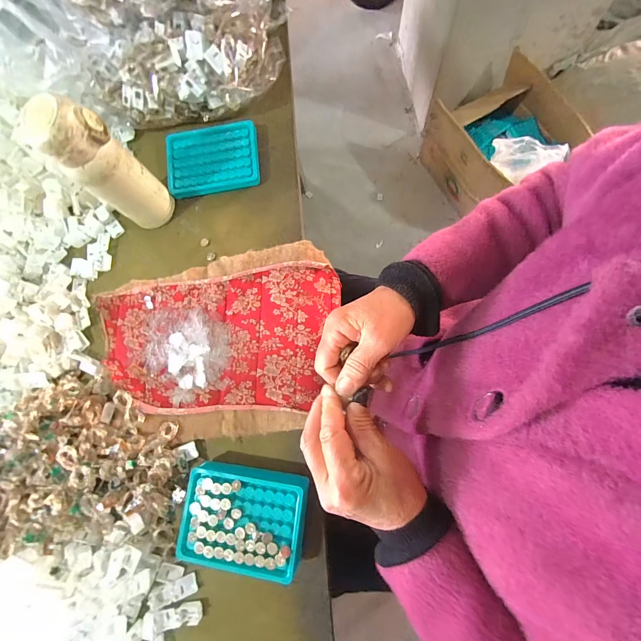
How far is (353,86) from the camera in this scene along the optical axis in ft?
4.521

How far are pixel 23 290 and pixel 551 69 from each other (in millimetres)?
1473

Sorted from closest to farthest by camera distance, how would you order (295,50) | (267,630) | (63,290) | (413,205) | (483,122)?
(267,630) < (63,290) < (483,122) < (413,205) < (295,50)

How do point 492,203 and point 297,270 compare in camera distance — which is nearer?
point 492,203

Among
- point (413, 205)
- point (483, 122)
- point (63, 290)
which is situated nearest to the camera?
point (63, 290)

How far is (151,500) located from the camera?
36.3 cm

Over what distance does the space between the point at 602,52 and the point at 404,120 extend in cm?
59.6

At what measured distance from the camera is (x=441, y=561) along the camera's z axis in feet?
0.769

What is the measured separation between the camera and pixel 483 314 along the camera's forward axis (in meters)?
0.283

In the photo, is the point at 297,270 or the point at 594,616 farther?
the point at 297,270

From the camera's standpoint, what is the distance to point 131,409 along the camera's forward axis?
1.308 feet

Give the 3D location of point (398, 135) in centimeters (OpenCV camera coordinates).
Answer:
(30.3, -71.9, 121.6)

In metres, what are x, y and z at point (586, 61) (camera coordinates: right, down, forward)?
(0.814, -0.792, 0.957)

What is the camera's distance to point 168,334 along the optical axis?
0.422 m

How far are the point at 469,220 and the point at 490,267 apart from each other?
0.056 metres

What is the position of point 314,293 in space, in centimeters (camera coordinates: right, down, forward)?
(-0.7, -3.5, 41.7)

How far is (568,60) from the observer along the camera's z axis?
96.2 cm

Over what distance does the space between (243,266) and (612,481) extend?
39.4 cm

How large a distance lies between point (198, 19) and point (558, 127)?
1.064m

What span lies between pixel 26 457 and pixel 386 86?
1.540 metres

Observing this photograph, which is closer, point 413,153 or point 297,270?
point 297,270

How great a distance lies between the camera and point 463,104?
1035mm

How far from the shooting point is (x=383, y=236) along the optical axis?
1.173m
